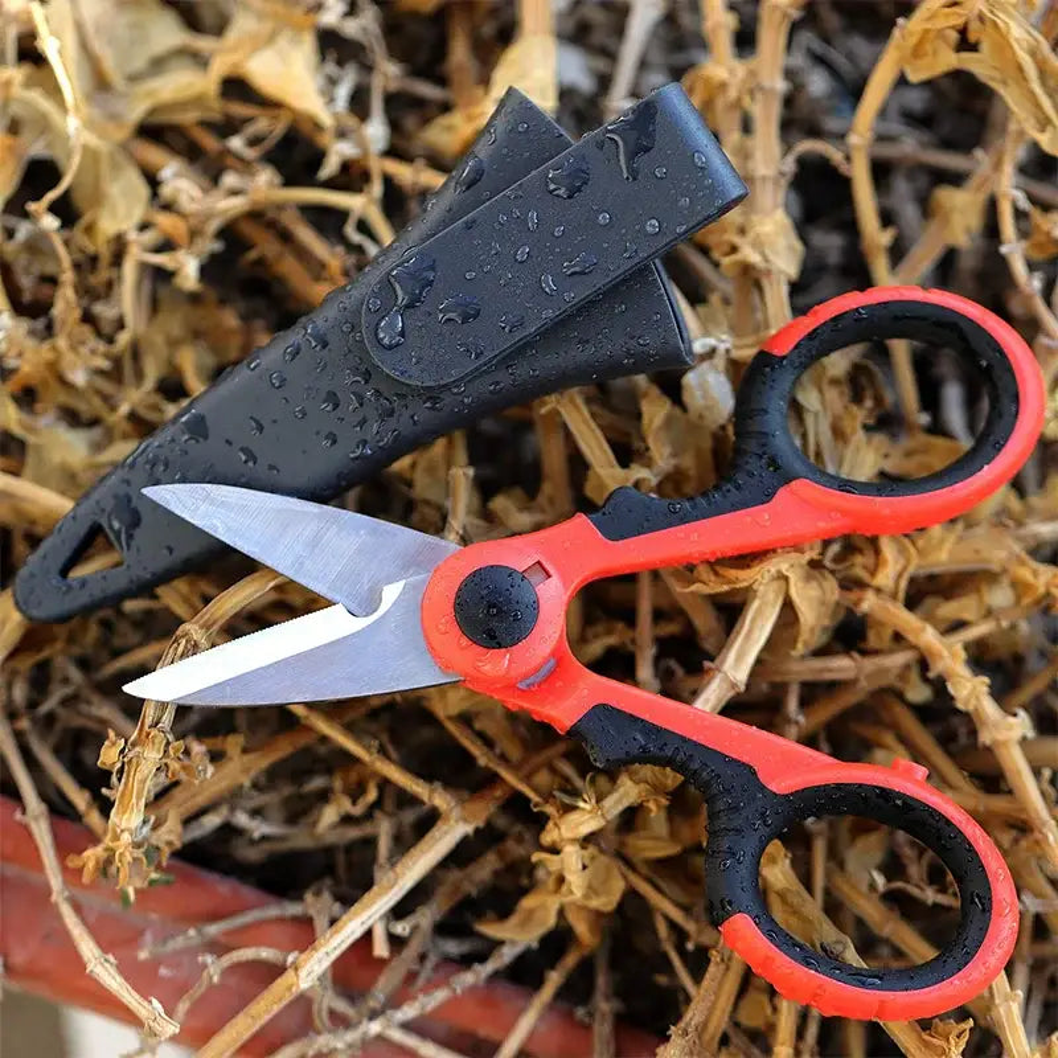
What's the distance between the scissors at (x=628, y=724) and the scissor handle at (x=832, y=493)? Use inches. Around 2.0 in
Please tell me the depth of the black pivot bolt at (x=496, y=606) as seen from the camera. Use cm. Around 27.3 cm
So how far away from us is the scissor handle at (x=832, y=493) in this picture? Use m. Around 0.286 m
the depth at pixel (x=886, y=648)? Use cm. Around 31.4 cm
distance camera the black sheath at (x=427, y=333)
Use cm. Around 28.2 cm
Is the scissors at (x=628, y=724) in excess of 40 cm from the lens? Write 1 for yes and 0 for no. 0
